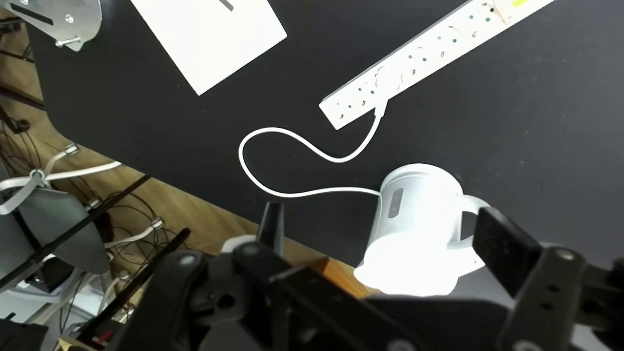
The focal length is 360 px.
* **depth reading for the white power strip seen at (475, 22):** 0.440 m
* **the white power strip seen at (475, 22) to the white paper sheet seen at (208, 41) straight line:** 0.404 m
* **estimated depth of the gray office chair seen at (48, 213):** 1.688 m
